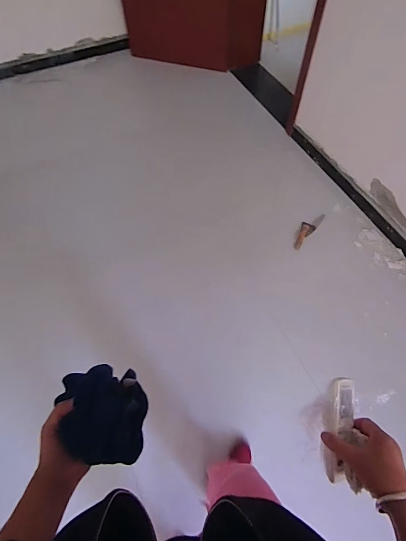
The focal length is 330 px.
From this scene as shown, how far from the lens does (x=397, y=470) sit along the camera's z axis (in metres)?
0.449

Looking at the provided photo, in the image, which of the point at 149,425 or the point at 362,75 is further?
the point at 362,75

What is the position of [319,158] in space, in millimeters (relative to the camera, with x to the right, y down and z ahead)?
(750, -721, 2114)

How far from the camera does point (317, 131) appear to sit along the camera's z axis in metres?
2.047

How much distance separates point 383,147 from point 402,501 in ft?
5.805

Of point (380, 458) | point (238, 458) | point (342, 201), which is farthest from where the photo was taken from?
point (342, 201)

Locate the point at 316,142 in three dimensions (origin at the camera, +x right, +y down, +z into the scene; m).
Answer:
(0.717, -0.807, 2.079)

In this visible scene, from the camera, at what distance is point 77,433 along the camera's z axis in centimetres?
43.1

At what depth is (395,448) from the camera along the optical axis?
0.469m

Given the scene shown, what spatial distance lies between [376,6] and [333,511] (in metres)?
2.097

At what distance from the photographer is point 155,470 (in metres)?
1.229

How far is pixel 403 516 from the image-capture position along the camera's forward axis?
1.374 ft

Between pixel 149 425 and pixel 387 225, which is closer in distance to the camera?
pixel 149 425

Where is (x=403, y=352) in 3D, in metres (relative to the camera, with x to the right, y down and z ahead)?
(0.977, 0.402, 1.605)

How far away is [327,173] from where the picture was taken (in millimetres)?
2131

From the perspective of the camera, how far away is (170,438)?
1.303 meters

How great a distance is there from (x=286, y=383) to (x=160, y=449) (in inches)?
24.38

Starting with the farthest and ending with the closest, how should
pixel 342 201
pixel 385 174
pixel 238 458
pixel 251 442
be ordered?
1. pixel 342 201
2. pixel 385 174
3. pixel 251 442
4. pixel 238 458

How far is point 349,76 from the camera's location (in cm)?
175.8

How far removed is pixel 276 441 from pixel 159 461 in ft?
1.604

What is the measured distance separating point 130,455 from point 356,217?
5.899ft

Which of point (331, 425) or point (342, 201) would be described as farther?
point (342, 201)

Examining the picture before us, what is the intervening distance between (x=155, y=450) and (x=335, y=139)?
1.898 metres
